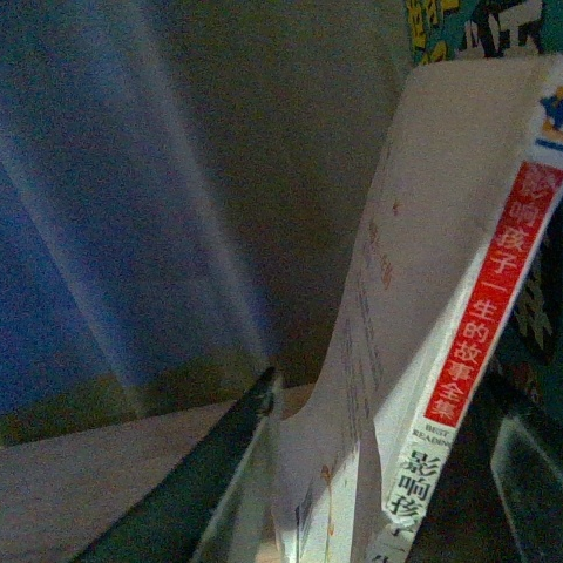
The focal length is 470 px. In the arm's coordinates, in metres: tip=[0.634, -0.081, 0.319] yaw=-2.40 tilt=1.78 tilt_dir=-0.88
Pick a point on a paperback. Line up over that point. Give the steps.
Paperback: at (431, 329)
Spot straight below the gripper: (377, 386)
Offset right in the image: about 0.011 m
Offset up in the image: about -0.017 m (measured in the arm's xy plane; from this camera angle, the point appears above the landing spot)
Image right, in the arm's axes = (cos(yaw), sin(yaw)) = (cos(-2.40), sin(-2.40)) = (-0.737, -0.675)
Image up, in the arm's axes = (-sin(yaw), cos(yaw)) = (0.675, -0.737)
Move = offset right * image right + offset up * image up = 0.011 * (-0.737, -0.675) + (-0.017) * (0.675, -0.737) = (-0.020, 0.005) m
Goal = tip + move = (0.634, -0.081) + (-0.020, 0.005) = (0.614, -0.076) m
Length of the move = sqrt((-0.020)^2 + 0.005^2) = 0.021 m
Lined up before the move (within 0.02 m)? 0.021 >= 0.02, so no
